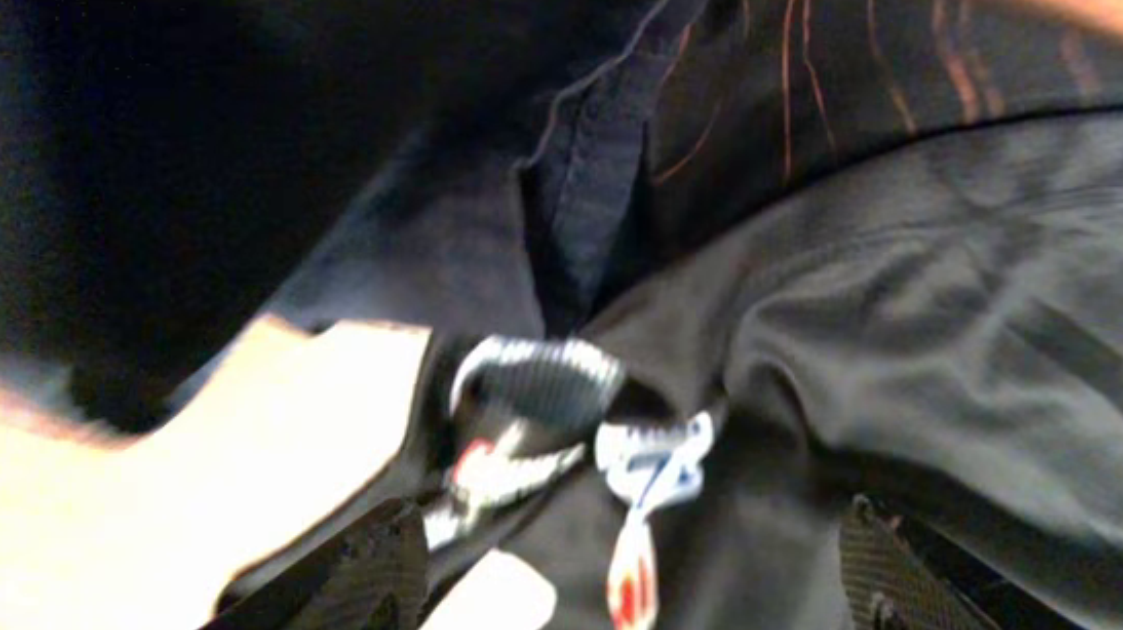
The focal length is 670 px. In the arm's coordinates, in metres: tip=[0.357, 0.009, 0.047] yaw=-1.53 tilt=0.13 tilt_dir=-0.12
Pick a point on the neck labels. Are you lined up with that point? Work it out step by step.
Neck labels: pixel (631, 479)
Where the gripper would land: (626, 358)
Offset right in the image ≈ 0.001 m
Offset up in the image ≈ -0.031 m
Image right, in the arm's axes = (cos(yaw), sin(yaw)) = (cos(-1.53), sin(-1.53)) = (0.041, -0.999)
Image up, in the arm's axes = (-sin(yaw), cos(yaw)) = (0.999, 0.041)
Move = offset right · image right + offset up · image up = 0.001 · (0.041, -0.999) + (-0.031) · (0.999, 0.041) = (-0.031, -0.002) m
New position = tip + move = (0.357, 0.009) + (-0.031, -0.002) = (0.326, 0.007) m
Length of the move = √((-0.031)² + (-0.002)²) = 0.031 m
Lined up (within 0.02 m)? 0.031 ≥ 0.02, so no
